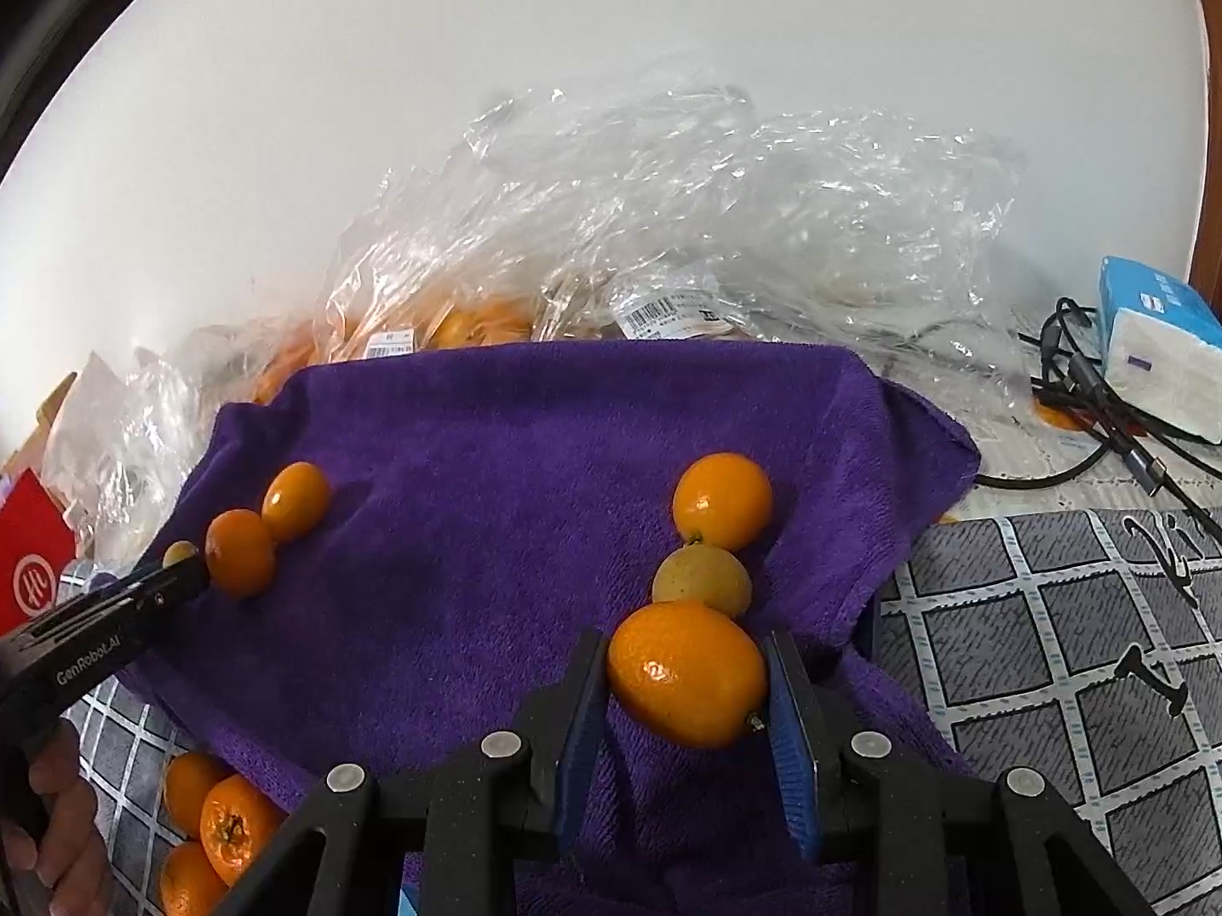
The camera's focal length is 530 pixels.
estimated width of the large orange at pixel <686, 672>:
3 centimeters
